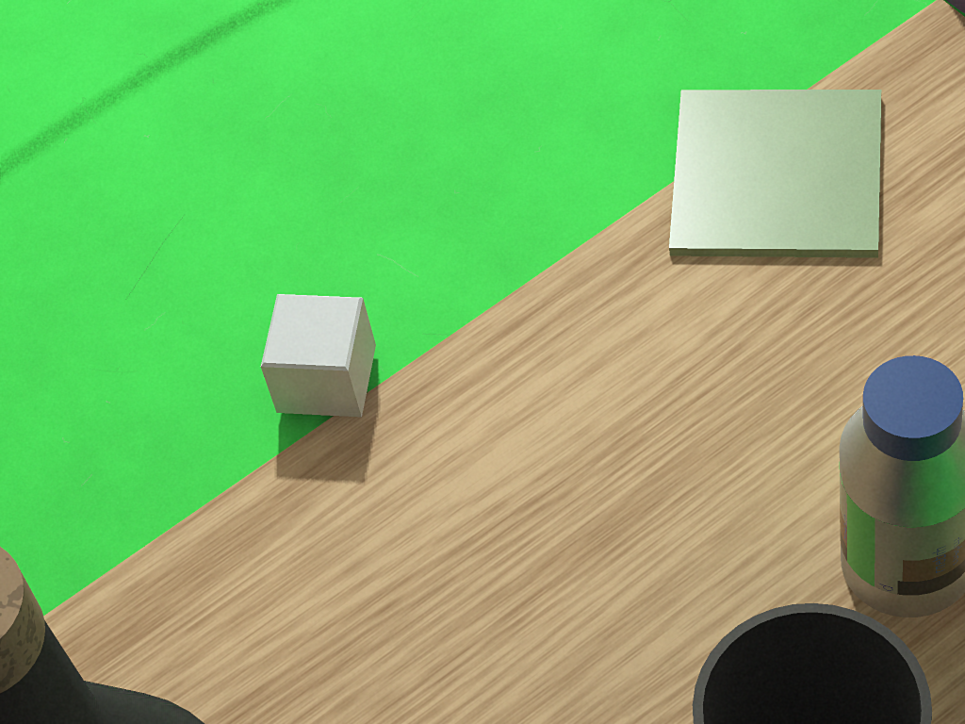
[INFO] the tile at (x=777, y=173) ↔ the block at (x=318, y=354) distance: 18.8 cm
[INFO] the bottle at (x=905, y=489) → the spot at (x=781, y=222) length: 17.7 cm
[INFO] depth at the spot at (x=859, y=387): 88.1 cm
